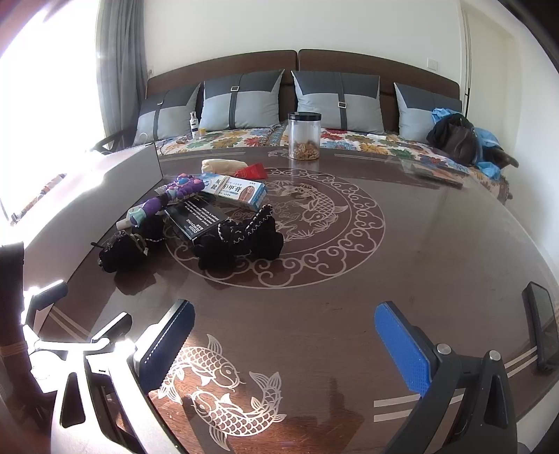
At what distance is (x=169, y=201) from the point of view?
291 millimetres

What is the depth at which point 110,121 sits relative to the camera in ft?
4.010

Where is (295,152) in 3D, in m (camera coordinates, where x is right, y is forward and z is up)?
(0.042, 0.527, 0.213)

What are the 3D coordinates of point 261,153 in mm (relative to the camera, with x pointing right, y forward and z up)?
(-51, 589, 232)

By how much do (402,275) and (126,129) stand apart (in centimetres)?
212.4

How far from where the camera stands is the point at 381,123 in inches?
44.77

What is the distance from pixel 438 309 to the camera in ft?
0.587

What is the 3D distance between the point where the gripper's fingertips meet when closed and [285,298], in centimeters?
8.8

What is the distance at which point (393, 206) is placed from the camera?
0.344 metres

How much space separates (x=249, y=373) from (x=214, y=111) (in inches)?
59.04

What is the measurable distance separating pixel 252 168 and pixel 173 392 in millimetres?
403

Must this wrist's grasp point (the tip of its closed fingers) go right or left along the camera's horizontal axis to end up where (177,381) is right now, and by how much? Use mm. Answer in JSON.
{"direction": "left", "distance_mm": 90}

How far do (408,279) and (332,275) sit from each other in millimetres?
96

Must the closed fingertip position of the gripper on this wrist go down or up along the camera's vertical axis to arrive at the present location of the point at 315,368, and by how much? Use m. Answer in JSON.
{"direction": "down", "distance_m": 0.076}

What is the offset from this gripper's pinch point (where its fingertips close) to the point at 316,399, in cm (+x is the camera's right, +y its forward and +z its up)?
(2.8, 0.1, -9.3)

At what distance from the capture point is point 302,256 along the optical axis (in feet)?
0.847

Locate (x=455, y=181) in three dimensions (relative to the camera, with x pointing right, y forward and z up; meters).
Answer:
(0.495, 0.439, 0.148)

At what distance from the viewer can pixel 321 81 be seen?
1.105 m

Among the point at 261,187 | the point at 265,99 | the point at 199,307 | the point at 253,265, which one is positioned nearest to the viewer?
the point at 199,307

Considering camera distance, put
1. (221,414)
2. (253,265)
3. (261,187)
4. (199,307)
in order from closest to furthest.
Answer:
(221,414), (199,307), (253,265), (261,187)

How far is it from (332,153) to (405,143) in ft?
2.622

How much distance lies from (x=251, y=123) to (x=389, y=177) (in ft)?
3.547

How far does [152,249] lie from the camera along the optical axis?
275 mm

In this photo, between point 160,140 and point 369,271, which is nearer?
point 369,271

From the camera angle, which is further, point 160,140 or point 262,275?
point 160,140

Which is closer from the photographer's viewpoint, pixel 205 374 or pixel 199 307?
pixel 205 374

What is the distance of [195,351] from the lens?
0.543ft
